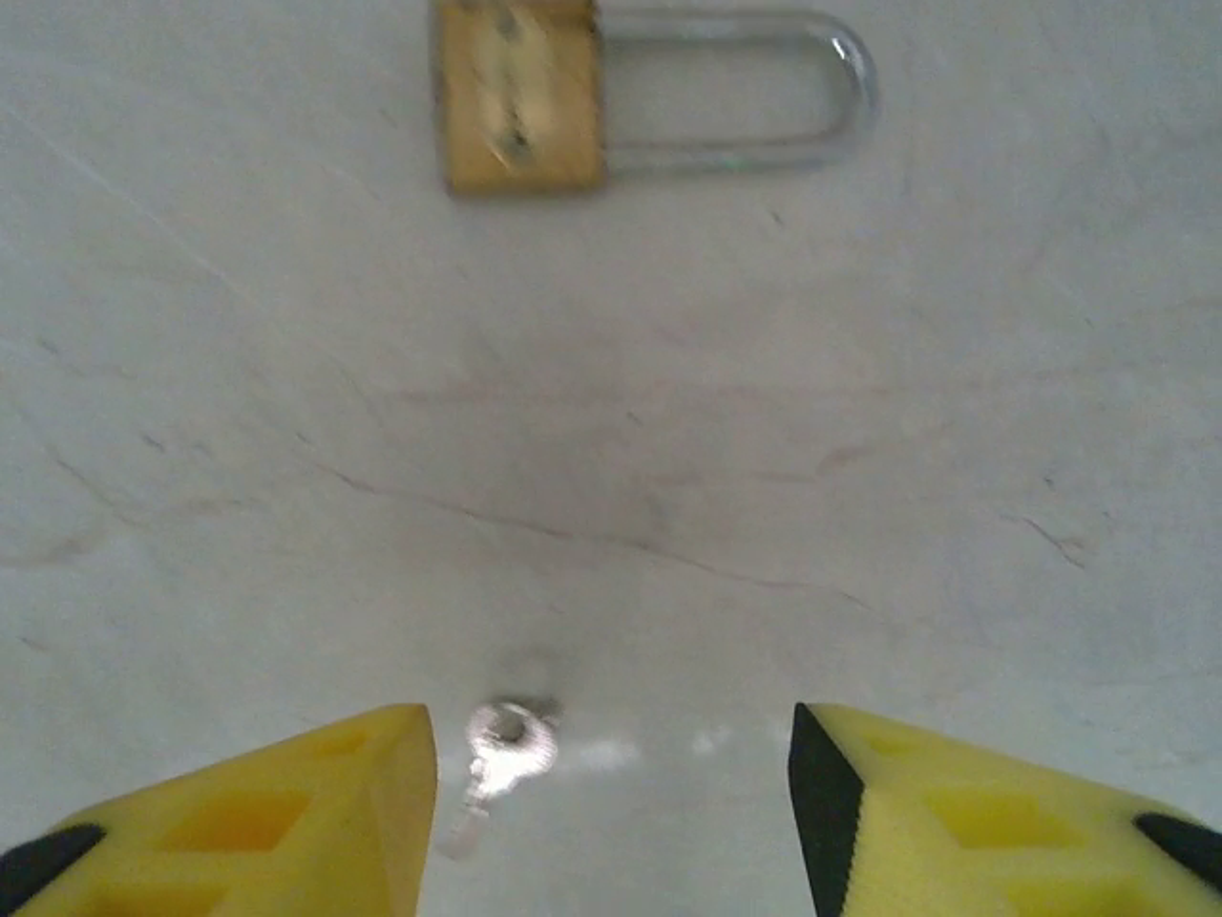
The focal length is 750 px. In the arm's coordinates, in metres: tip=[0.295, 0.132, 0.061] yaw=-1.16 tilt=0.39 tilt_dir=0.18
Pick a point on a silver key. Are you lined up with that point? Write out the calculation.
Silver key: pixel (510, 740)
Where the gripper would land: (587, 628)
Error right in the image ~ -0.015 m
Error up in the image ~ -0.022 m
Image right, in the arm's axes = (cos(yaw), sin(yaw)) = (cos(-1.16), sin(-1.16)) = (0.399, -0.917)
Image up, in the arm's axes = (-sin(yaw), cos(yaw)) = (0.917, 0.399)
Move = error right * image right + error up * image up = -0.015 * (0.399, -0.917) + (-0.022) * (0.917, 0.399) = (-0.026, 0.005) m
New position = tip + move = (0.295, 0.132) + (-0.026, 0.005) = (0.269, 0.137) m
Length of the move = sqrt((-0.026)**2 + 0.005**2) = 0.026 m
Lined up (within 0.02 m)? 0.026 >= 0.02, so no
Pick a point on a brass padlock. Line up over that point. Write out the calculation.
Brass padlock: pixel (520, 62)
Where the gripper would land: (587, 628)
Error right in the image ~ -0.011 m
Error up in the image ~ 0.094 m
Image right, in the arm's axes = (cos(yaw), sin(yaw)) = (cos(-1.16), sin(-1.16)) = (0.399, -0.917)
Image up, in the arm's axes = (-sin(yaw), cos(yaw)) = (0.917, 0.399)
Move = error right * image right + error up * image up = -0.011 * (0.399, -0.917) + 0.094 * (0.917, 0.399) = (0.082, 0.048) m
New position = tip + move = (0.295, 0.132) + (0.082, 0.048) = (0.377, 0.180) m
Length of the move = sqrt(0.082**2 + 0.048**2) = 0.095 m
Lined up already (within 0.02 m)? 0.095 >= 0.02, so no
